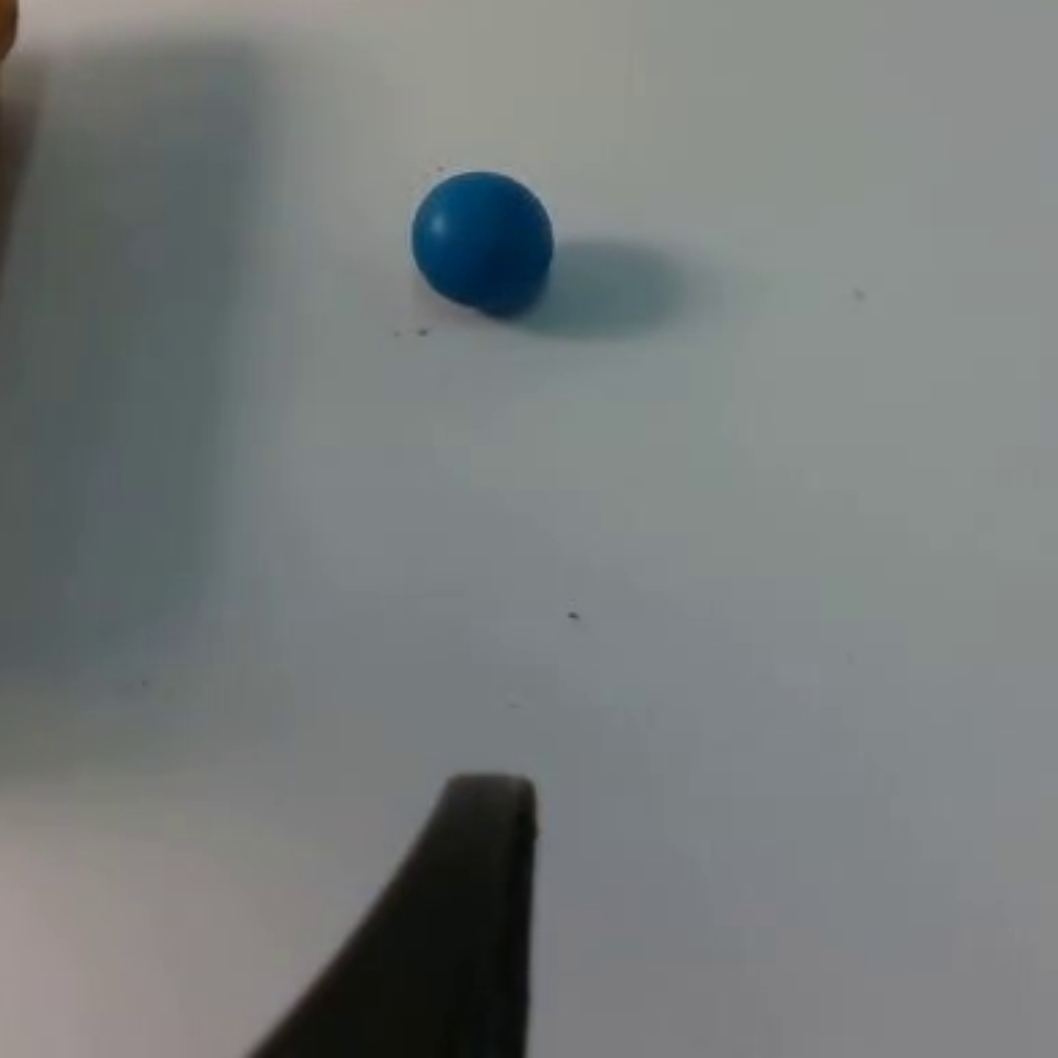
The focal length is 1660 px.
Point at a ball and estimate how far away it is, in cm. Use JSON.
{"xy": [485, 244], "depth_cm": 50.0}
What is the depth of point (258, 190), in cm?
57.5
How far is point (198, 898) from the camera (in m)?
0.408
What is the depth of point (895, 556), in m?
0.454
